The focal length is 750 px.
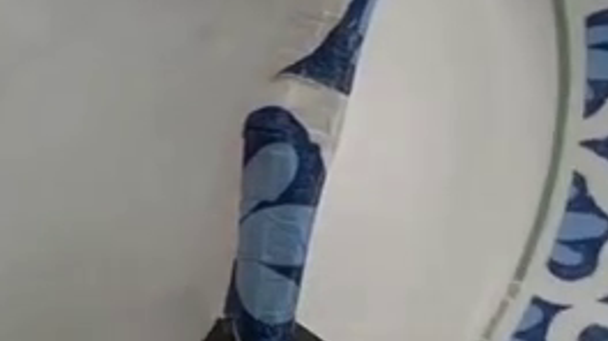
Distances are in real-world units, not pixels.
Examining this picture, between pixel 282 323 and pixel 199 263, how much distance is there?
312 mm

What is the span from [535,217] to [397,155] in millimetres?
46

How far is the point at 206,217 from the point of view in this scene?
40.8 cm

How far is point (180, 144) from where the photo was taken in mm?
408

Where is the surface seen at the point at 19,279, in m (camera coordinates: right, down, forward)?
(-0.121, 0.046, 0.300)

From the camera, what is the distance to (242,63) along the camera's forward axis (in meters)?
0.475

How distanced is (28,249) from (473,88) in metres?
0.210

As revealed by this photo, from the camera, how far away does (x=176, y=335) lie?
36.6 cm

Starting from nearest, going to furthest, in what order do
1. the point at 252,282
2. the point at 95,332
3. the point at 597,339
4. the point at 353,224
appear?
1. the point at 252,282
2. the point at 353,224
3. the point at 597,339
4. the point at 95,332

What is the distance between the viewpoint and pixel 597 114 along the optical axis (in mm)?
191

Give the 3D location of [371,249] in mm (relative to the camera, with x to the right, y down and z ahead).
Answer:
(14, 18, 166)

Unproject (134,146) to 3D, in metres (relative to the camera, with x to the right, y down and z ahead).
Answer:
(-0.088, -0.012, 0.378)

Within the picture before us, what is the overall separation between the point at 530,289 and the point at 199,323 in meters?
0.225

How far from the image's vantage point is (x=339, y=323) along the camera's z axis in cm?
16.1

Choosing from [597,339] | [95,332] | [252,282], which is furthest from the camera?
[95,332]

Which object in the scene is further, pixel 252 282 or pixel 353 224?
pixel 353 224

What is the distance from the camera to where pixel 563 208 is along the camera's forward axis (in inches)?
7.61

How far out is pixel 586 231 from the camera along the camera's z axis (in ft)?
0.635

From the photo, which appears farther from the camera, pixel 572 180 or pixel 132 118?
pixel 132 118

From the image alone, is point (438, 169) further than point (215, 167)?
No

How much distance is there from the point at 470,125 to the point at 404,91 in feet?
0.079

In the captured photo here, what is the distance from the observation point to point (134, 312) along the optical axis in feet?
1.139

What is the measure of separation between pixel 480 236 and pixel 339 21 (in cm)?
10.6
